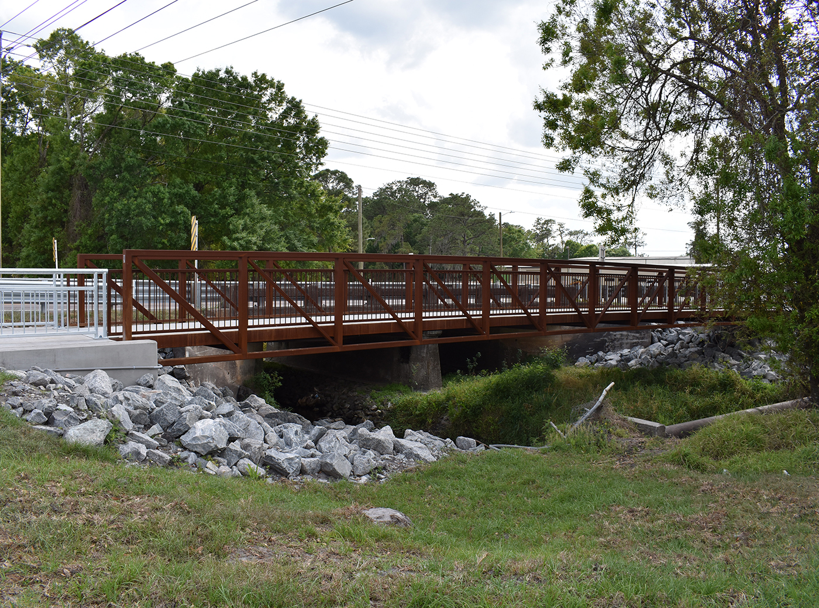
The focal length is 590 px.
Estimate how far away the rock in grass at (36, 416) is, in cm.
712.9
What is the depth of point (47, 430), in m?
6.984
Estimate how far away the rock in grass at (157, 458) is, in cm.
735.5
